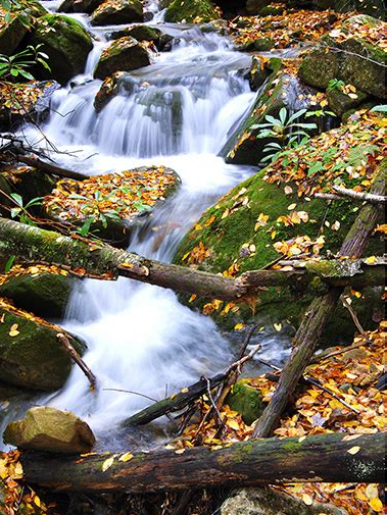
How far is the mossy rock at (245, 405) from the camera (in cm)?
336.5
